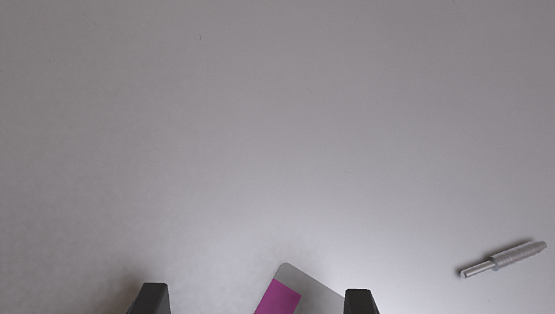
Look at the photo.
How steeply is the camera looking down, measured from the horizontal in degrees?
approx. 65°
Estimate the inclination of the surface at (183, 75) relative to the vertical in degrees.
approx. 90°
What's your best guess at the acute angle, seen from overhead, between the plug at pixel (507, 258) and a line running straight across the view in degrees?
approx. 18°
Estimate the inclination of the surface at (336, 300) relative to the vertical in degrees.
approx. 90°
